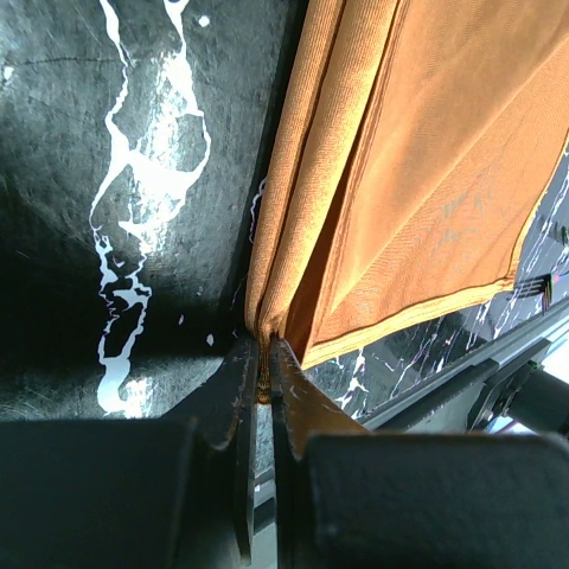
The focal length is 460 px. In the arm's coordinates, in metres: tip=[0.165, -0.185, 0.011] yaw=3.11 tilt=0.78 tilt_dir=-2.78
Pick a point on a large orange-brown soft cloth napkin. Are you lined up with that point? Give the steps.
Large orange-brown soft cloth napkin: at (432, 112)
Going straight down, the gripper lands at: (266, 348)
Offset right in the picture ≈ 0.073 m
Offset up in the picture ≈ 0.063 m
Picture right, in the arm's axes = (cos(yaw), sin(yaw)) = (cos(3.11), sin(3.11)) = (-1.000, 0.032)
Picture up, in the arm's axes = (-sin(yaw), cos(yaw)) = (-0.032, -1.000)
Move = offset right × picture right + offset up × picture up = 0.073 × (-1.000, 0.032) + 0.063 × (-0.032, -1.000) = (-0.075, -0.061) m
Goal = tip + move = (0.165, -0.185) + (-0.075, -0.061) = (0.090, -0.246) m
Length of the move = √((-0.075)² + (-0.061)²) = 0.097 m
Lined up (within 0.02 m)? 0.097 ≥ 0.02, so no
